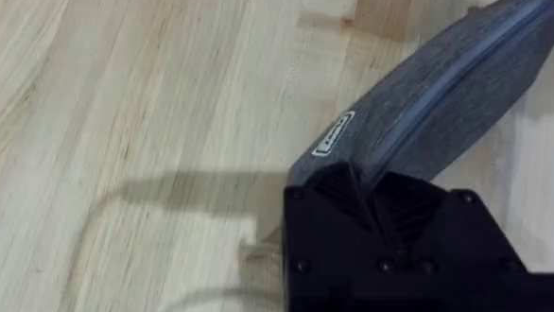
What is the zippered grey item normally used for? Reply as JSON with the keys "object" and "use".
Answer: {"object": "zippered grey case", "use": "storing and carrying small items"}
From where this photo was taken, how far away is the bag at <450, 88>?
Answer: approx. 18.6 centimetres
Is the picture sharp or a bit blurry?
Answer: A bit blurry
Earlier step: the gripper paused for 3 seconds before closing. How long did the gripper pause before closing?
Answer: 3 seconds
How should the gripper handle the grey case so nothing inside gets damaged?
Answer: Hold it firmly but gently, without squeezing hard, since there may be things inside.
